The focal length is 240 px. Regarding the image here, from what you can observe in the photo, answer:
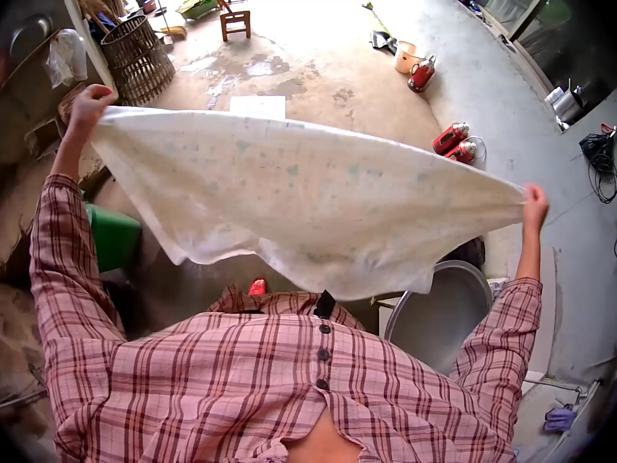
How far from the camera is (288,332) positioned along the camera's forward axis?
22.5 cm

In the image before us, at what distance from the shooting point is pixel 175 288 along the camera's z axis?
4.304 ft

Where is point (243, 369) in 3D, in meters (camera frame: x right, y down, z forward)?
(-0.056, 0.122, 0.178)

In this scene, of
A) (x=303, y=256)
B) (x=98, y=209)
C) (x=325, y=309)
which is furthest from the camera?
(x=98, y=209)

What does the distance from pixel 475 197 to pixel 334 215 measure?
0.291 m

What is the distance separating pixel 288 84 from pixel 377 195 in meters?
1.681

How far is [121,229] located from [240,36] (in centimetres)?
216.9

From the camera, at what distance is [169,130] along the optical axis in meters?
0.289

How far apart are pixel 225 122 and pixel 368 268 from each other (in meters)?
0.536

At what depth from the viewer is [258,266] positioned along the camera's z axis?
4.191ft

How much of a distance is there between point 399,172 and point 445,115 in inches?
72.39

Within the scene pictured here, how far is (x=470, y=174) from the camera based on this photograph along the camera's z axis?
13.48 inches

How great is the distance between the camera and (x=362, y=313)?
138.1cm

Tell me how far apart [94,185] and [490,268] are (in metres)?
3.112

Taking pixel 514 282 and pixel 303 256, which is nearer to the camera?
pixel 514 282

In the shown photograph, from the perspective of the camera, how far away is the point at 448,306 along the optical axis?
109.7cm

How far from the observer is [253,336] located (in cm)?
20.8

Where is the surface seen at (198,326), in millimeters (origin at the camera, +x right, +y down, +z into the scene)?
(-124, 109, 235)

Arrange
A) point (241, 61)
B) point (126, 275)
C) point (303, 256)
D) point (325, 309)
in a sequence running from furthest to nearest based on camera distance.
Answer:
1. point (241, 61)
2. point (126, 275)
3. point (303, 256)
4. point (325, 309)

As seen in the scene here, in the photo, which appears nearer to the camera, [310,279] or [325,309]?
[325,309]

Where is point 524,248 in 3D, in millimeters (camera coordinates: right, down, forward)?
(437, 44, 330)

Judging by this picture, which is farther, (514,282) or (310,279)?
(310,279)

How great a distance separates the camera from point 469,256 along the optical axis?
1.271 m
